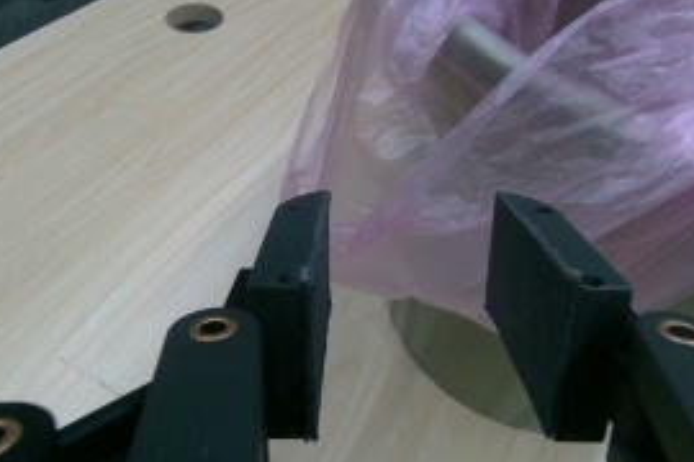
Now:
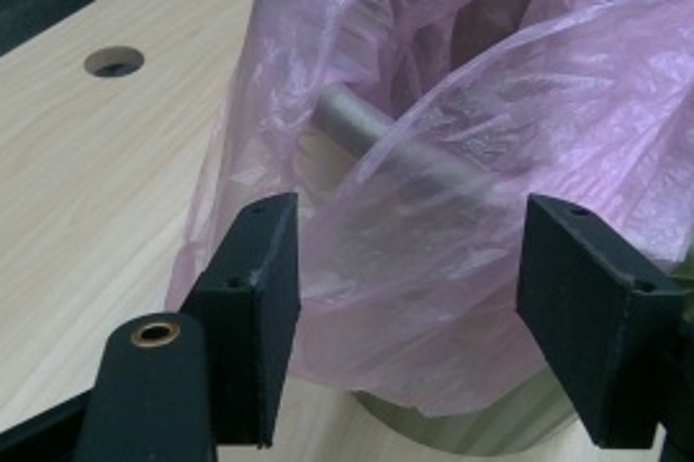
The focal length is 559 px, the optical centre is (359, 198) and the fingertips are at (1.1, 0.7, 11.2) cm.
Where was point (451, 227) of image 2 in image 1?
[585, 156]
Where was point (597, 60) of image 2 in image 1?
out of view
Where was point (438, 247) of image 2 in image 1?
[570, 175]
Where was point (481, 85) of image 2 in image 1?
[631, 18]
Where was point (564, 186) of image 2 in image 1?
out of view
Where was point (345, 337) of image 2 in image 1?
[463, 258]
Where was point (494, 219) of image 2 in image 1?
[635, 149]
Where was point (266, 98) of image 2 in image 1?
[401, 23]
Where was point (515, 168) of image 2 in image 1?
[661, 99]
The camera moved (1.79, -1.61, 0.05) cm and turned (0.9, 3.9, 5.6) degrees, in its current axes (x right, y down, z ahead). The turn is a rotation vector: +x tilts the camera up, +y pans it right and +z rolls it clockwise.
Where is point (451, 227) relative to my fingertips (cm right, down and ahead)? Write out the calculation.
Same point in image 1: (585, 156)
Lens distortion: small
Corrected for the turn = (585, 156) rotated by (-0.9, -3.9, -5.6) degrees = (537, 146)
Parallax in x = 537 - 451 = 86 px
Pixels from centre = 537 - 359 = 178 px
Depth = (focal length × move right - pixels from centre × move ahead) / parallax = (559 × 1.79 - 178 × 0.05) / 86 = (1000.61 - 8.9) / 86 = 991.71 / 86 = 11.5 cm
Right of the camera = (x - centre x) × depth / focal length = (451 - 359) × 11.5 / 559 = 1.9 cm
Down from the camera = (y - centre y) × depth / focal length = (227 - 198) × 11.5 / 559 = 0.6 cm
Offset = (right, down, depth) - fingertips = (1.9, 0.6, 11.5) - (1.1, 0.7, 11.2) = (0.8, -0.1, 0.3) cm
Would the fingertips close on that exact spot? yes
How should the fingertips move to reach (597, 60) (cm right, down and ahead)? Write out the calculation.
Same point in image 1: out of view, so can't triangulate
Depth by eye ≈ 14.0 cm
Right of the camera = (x - centre x) × depth / focal length = (597 - 359) × 14.0 / 559 = 6.0 cm
Down from the camera = (y - centre y) × depth / focal length = (60 - 198) × 14.0 / 559 = -3.5 cm
Offset = (right, down, depth) - fingertips = (6.0, -3.5, 14.0) - (1.1, 0.7, 11.2) = (4.9, -4.2, 2.8) cm
Would the fingertips close on that exact spot? no
